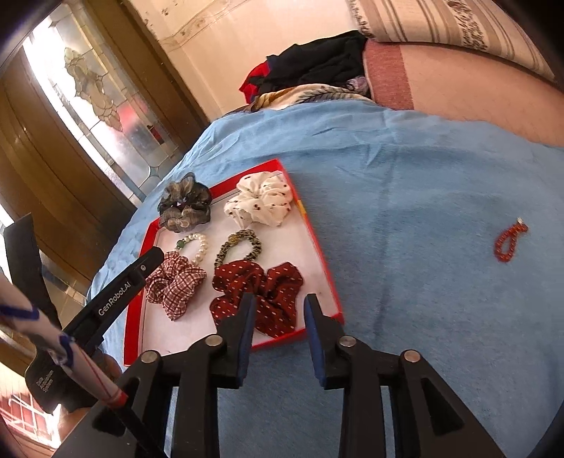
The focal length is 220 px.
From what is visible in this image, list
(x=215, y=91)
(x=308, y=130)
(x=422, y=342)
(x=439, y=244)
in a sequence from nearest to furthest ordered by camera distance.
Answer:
(x=422, y=342) < (x=439, y=244) < (x=308, y=130) < (x=215, y=91)

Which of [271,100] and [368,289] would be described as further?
[271,100]

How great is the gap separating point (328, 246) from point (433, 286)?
117 millimetres

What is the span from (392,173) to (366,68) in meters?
0.390

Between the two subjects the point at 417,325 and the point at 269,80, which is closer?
the point at 417,325

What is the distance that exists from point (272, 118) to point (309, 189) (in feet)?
0.983

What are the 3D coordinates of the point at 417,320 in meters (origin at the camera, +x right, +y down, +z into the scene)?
(0.116, 0.064, 0.146)

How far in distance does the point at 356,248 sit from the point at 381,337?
9.3cm

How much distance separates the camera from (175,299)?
220 millimetres

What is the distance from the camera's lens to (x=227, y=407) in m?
0.153

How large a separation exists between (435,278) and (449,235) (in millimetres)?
54

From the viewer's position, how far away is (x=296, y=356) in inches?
6.57

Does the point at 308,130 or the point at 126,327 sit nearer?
the point at 126,327

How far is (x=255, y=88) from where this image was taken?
611 millimetres

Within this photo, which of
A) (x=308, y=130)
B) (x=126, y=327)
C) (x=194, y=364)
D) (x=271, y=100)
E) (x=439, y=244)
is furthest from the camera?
(x=271, y=100)

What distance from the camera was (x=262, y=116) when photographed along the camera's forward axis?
504mm

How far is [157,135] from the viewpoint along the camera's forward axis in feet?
2.632

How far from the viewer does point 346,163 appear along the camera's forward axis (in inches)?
11.68

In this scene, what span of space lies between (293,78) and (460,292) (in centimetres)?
67.6

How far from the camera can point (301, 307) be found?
0.189m

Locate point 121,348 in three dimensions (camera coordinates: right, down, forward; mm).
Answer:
(-246, 164, 243)

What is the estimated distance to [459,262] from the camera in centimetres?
15.3

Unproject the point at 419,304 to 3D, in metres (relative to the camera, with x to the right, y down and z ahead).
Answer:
(0.121, 0.052, 0.152)
